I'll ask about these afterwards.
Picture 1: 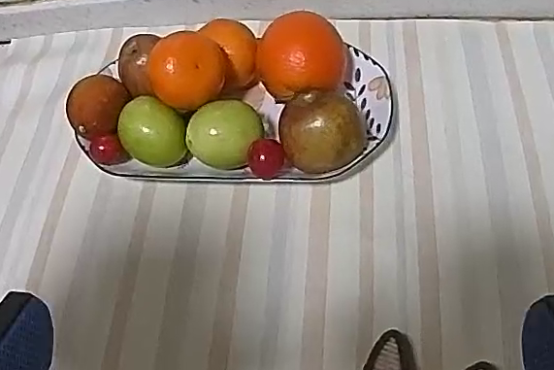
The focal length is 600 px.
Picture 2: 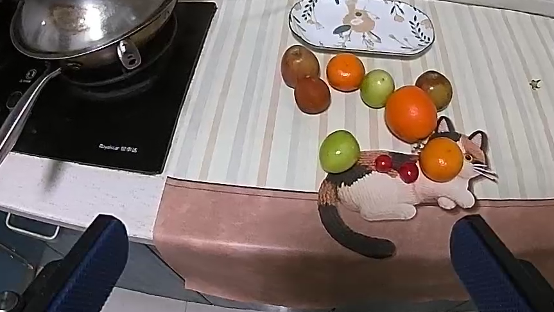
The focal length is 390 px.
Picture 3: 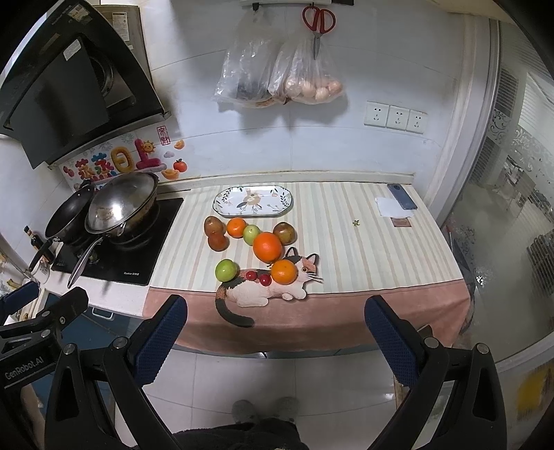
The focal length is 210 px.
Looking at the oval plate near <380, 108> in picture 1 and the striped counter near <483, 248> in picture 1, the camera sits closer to the striped counter.
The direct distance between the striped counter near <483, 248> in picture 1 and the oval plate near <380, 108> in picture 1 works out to 0.145 meters.
